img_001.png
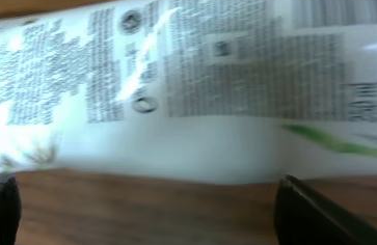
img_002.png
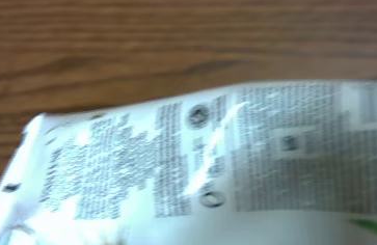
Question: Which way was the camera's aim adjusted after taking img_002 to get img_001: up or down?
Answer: down

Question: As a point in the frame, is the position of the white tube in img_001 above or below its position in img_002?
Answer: above

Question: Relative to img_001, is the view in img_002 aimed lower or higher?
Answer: higher

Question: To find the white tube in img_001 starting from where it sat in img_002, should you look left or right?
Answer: left

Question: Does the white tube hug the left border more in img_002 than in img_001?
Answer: no

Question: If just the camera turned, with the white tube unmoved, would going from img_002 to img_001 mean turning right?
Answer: yes

